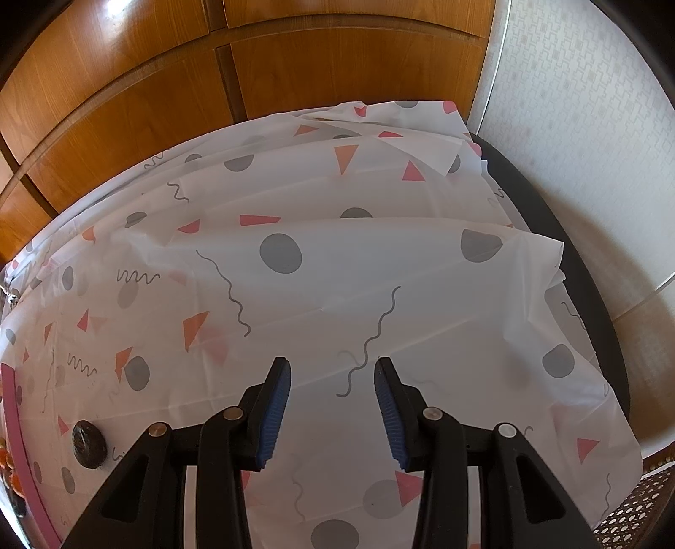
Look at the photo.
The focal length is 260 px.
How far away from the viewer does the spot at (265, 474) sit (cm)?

Roughly 13.7 centimeters from the viewpoint.

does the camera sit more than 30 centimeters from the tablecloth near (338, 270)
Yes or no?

no

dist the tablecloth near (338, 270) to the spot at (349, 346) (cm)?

~5.2 centimeters

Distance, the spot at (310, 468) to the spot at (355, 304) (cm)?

I'd say 11.6 centimeters.

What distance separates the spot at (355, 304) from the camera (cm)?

Roughly 18.2 centimeters.

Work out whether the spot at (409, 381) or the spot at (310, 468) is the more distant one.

The spot at (409, 381) is farther.

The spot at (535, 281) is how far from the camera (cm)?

13.6 centimeters from the camera.

